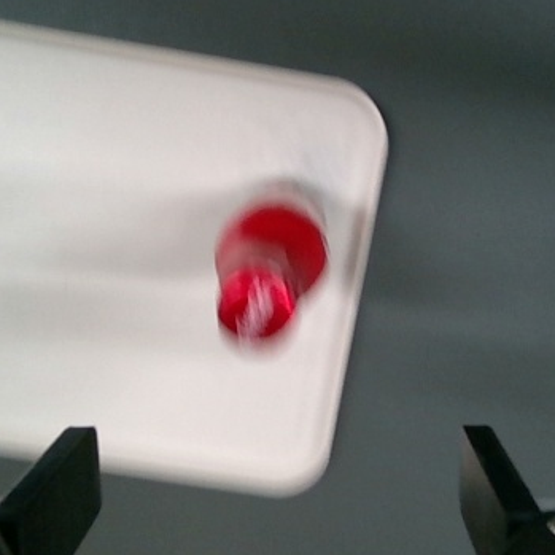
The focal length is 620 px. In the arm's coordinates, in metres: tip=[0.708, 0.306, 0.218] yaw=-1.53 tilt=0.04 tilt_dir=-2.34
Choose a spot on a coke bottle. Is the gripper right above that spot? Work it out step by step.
Coke bottle: pixel (267, 266)
Going straight down, the gripper lands at: (280, 344)
Error right in the image ≈ -0.003 m
Error up in the image ≈ 0.029 m
Image right, in the arm's axes = (cos(yaw), sin(yaw)) = (cos(-1.53), sin(-1.53)) = (0.041, -0.999)
Image up, in the arm's axes = (-sin(yaw), cos(yaw)) = (0.999, 0.041)
Move = error right × image right + error up × image up = -0.003 × (0.041, -0.999) + 0.029 × (0.999, 0.041) = (0.029, 0.004) m
New position = tip + move = (0.708, 0.306) + (0.029, 0.004) = (0.737, 0.310) m
Length of the move = √(0.029² + 0.004²) = 0.029 m
Lined up (within 0.02 m)? 0.029 ≥ 0.02, so no
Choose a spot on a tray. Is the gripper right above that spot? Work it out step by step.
Tray: pixel (35, 293)
Going straight down, the gripper lands at: (280, 344)
Error right in the image ≈ -0.162 m
Error up in the image ≈ -0.021 m (measured parallel to the ground, though from here the point appears above the landing spot)
Image right, in the arm's axes = (cos(yaw), sin(yaw)) = (cos(-1.53), sin(-1.53)) = (0.041, -0.999)
Image up, in the arm's axes = (-sin(yaw), cos(yaw)) = (0.999, 0.041)
Move = error right × image right + error up × image up = -0.162 × (0.041, -0.999) + (-0.021) × (0.999, 0.041) = (-0.028, 0.161) m
New position = tip + move = (0.708, 0.306) + (-0.028, 0.161) = (0.680, 0.467) m
Length of the move = √((-0.028)² + 0.161²) = 0.163 m
Lined up (within 0.02 m)? 0.163 ≥ 0.02, so no
